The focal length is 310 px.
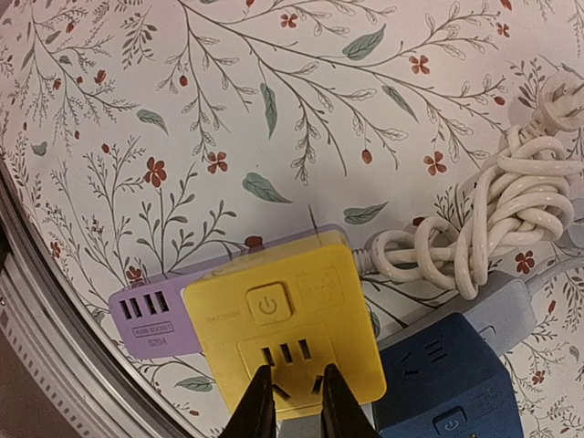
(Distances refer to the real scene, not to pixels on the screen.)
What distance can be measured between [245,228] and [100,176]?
12.1cm

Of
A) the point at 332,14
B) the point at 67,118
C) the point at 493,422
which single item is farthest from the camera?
the point at 67,118

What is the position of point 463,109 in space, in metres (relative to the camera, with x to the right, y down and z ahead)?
(0.104, -0.066, 0.164)

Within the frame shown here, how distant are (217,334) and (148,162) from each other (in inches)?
5.68

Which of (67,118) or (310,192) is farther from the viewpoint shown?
(67,118)

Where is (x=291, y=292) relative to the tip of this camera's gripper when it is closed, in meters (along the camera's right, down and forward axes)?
(-0.002, -0.030, 0.001)

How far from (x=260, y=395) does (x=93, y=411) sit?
291mm

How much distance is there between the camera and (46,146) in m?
0.208

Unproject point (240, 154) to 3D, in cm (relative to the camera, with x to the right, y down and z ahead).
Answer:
(-3.2, -3.8, 18.5)

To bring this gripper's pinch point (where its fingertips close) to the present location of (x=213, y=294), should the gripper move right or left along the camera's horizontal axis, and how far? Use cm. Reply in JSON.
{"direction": "left", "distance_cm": 2.7}

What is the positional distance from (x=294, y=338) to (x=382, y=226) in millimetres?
104

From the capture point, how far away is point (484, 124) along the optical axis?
0.163 meters

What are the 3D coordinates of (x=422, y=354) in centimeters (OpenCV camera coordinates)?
(6.2, 6.6, 13.1)

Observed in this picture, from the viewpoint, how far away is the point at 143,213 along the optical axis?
198mm

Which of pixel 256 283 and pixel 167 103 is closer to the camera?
pixel 256 283

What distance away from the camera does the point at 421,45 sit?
0.536 ft

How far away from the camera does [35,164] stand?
211 millimetres

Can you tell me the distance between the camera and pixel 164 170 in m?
0.193

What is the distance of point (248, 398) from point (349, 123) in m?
0.152

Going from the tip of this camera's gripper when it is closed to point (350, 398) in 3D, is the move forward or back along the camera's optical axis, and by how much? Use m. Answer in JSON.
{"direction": "back", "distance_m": 0.023}

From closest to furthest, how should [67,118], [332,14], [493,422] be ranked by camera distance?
[493,422] → [332,14] → [67,118]

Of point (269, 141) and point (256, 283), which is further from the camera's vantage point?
point (269, 141)

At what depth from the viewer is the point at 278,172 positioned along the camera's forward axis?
0.183 m

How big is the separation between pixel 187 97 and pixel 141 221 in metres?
0.090

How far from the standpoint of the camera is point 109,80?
0.193m

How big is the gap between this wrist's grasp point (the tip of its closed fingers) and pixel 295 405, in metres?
0.013

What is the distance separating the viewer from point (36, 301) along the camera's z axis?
0.744 ft
